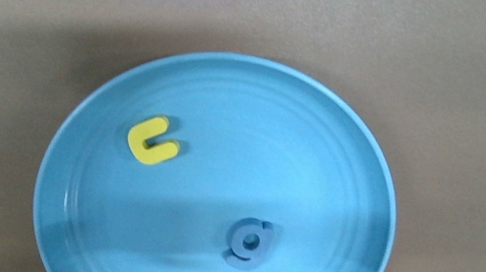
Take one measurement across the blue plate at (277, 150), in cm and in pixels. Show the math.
Actual size ~ 19.0 cm
Edges: (36, 192), (395, 203)
Size in pixels = sqrt((395 - 36)**2 + (203 - 192)**2) = 359 px
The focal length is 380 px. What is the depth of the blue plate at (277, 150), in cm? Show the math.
Depth = focal length * actual size / size in pixels = 380 * 19.0 / 359 = 20.1 cm
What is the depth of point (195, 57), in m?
0.18
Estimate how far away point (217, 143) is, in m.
0.21
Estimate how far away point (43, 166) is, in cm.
19.2
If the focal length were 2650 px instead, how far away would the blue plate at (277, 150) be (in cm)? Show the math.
Depth = focal length * actual size / size in pixels = 2650 * 19.0 / 359 = 140.3 cm
